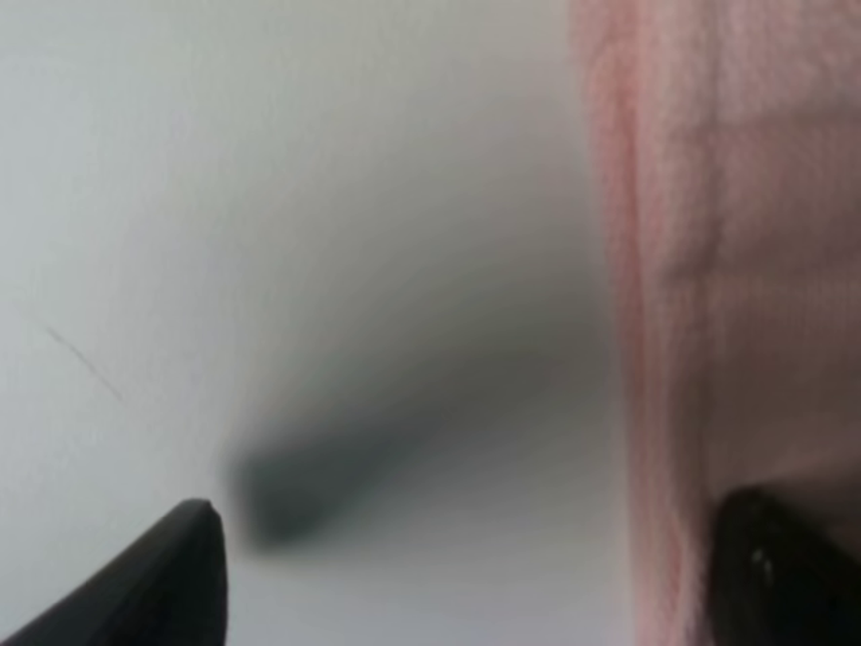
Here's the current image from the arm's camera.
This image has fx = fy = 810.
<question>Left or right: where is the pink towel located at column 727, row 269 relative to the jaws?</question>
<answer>Right</answer>
